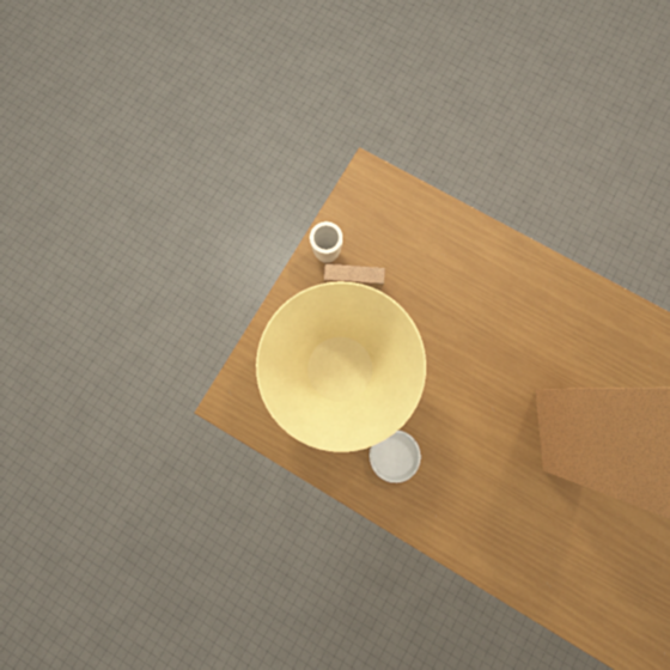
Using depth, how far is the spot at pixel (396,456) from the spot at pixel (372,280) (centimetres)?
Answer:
25.9 centimeters
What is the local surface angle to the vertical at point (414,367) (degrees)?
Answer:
26 degrees
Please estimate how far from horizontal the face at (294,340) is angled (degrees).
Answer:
62 degrees
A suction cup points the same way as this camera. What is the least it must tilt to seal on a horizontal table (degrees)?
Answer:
8 degrees
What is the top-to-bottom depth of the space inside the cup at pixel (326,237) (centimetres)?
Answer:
5.8 centimeters
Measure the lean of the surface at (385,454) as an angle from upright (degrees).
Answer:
90 degrees
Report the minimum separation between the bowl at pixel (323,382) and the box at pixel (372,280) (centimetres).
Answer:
4.1 centimeters
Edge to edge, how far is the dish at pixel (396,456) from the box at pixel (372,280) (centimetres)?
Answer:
20.9 centimeters
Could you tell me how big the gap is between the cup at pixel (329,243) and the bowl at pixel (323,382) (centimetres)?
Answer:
7.0 centimeters
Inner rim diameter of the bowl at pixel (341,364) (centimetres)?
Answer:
20.6 centimeters
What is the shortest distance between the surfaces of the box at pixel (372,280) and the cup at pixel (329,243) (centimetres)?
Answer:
1.2 centimeters
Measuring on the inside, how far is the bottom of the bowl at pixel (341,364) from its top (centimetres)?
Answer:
10.5 centimeters
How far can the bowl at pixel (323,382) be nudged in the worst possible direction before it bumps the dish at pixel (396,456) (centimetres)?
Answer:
4.8 centimeters
